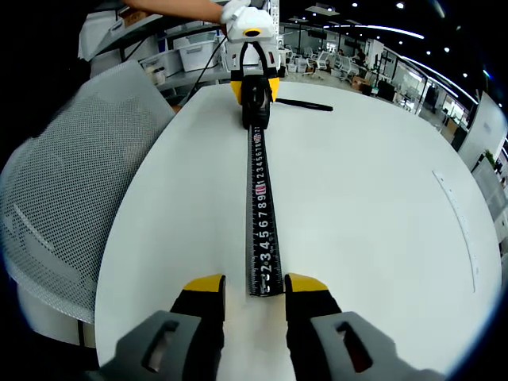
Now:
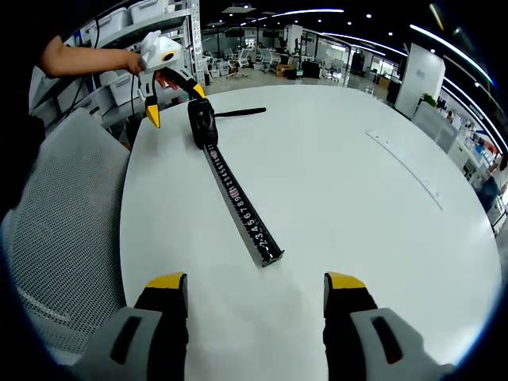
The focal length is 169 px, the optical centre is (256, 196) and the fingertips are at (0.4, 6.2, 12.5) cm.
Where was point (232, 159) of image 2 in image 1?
[275, 150]
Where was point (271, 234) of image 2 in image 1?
[283, 258]
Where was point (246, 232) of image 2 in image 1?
[253, 244]
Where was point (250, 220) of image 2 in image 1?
[264, 231]
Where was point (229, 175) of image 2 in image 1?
[264, 166]
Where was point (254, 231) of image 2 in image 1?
[262, 247]
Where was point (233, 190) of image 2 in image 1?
[261, 186]
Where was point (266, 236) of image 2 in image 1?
[274, 260]
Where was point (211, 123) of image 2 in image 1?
[264, 103]
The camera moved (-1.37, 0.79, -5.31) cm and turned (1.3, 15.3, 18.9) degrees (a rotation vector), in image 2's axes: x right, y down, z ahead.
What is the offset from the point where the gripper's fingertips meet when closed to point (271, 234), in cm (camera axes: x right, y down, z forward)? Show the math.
In image 1: (283, 258)
Lens distortion: small
Without the rotation = (283, 258) rotated by (-1.3, -15.3, -18.9) degrees = (257, 256)
Parallax in y = 256 − 234 = 22 px
Pixels from centre = 256 − 196 = 60 px
Depth = (focal length × move down − pixels from centre × move ahead) / parallax = (169 × 0.79 − 60 × (-5.31)) / 22 = (133.51 − (-318.6)) / 22 = 452.11 / 22 = 20.6 cm
Right of the camera = (x − centre x) × depth / focal length = (271 − 256) × 20.6 / 169 = 1.8 cm
Down from the camera = (y − centre y) × depth / focal length = (234 − 196) × 20.6 / 169 = 4.6 cm
Offset = (right, down, depth) − fingertips = (1.8, 4.6, 20.6) − (0.4, 6.2, 12.5) = (1.4, -1.6, 8.1) cm
Would the fingertips close on that exact spot? no
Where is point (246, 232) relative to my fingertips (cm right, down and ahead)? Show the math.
In image 1: (253, 244)
Lens distortion: small
Without the rotation = (253, 244) rotated by (-1.3, -15.3, -18.9) degrees = (225, 255)
Parallax in y = 255 − 232 = 23 px
Pixels from centre = 255 − 196 = 59 px
Depth = (focal length × move down − pixels from centre × move ahead) / parallax = (169 × 0.79 − 59 × (-5.31)) / 23 = (133.51 − (-313.29)) / 23 = 446.8 / 23 = 19.4 cm
Right of the camera = (x − centre x) × depth / focal length = (246 − 256) × 19.4 / 169 = -1.1 cm
Down from the camera = (y − centre y) × depth / focal length = (232 − 196) × 19.4 / 169 = 4.1 cm
Offset = (right, down, depth) − fingertips = (-1.1, 4.1, 19.4) − (0.4, 6.2, 12.5) = (-1.5, -2.1, 6.9) cm
Would the fingertips close on that exact spot? no
